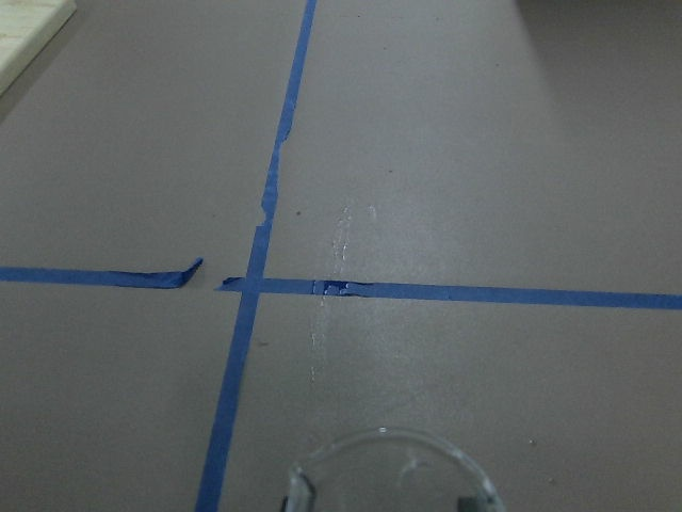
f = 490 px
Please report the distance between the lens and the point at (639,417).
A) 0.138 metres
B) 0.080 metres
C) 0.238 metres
C) 0.238 metres
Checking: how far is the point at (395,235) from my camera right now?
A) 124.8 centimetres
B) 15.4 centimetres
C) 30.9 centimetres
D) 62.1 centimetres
C) 30.9 centimetres
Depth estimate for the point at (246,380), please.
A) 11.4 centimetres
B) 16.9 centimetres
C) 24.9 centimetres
C) 24.9 centimetres
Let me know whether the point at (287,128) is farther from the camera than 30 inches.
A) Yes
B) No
B) No
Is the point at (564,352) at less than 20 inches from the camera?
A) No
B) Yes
B) Yes
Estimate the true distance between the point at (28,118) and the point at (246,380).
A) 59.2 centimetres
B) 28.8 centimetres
B) 28.8 centimetres
